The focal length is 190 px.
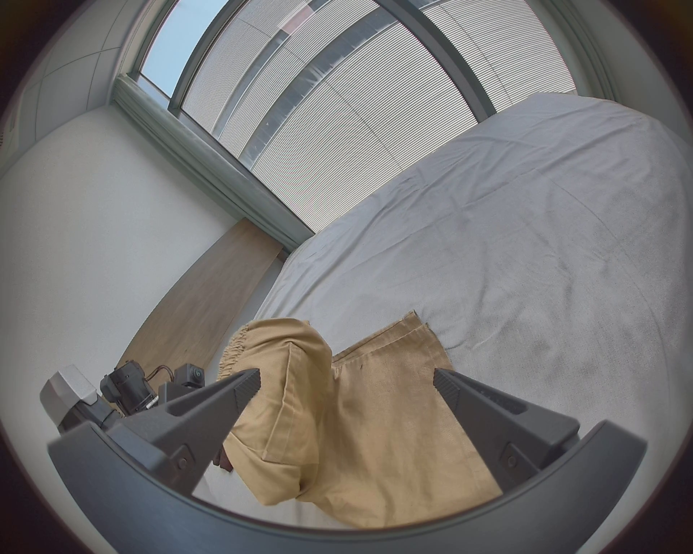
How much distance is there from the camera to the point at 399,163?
995 millimetres

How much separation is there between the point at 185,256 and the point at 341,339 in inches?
45.06

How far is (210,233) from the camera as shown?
111.3 centimetres

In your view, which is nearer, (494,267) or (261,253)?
(494,267)

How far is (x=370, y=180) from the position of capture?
3.603 ft

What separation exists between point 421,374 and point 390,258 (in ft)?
0.957

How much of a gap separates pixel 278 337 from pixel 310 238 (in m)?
1.193

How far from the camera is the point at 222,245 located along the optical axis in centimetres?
108.9

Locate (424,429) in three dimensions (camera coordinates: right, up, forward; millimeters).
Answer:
(94, -182, 175)

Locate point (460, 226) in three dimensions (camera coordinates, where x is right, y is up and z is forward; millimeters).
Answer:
(239, 106, 347)

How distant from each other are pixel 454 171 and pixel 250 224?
1350mm

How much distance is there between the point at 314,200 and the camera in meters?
1.252

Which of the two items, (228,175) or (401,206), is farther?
(228,175)

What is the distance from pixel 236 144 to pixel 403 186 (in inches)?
48.18

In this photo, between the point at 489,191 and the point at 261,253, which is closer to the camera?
the point at 489,191

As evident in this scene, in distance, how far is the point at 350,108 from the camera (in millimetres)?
832

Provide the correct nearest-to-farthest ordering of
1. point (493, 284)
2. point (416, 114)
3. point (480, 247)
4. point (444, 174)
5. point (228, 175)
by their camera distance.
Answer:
point (493, 284) → point (480, 247) → point (444, 174) → point (416, 114) → point (228, 175)

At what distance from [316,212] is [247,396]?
1353 millimetres

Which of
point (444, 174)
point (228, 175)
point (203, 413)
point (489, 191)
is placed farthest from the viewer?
point (228, 175)

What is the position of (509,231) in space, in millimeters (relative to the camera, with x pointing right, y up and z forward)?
(278, 77, 248)

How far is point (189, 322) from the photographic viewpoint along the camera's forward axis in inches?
30.53

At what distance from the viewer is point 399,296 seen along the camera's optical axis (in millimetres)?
353

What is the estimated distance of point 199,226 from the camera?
3.498ft
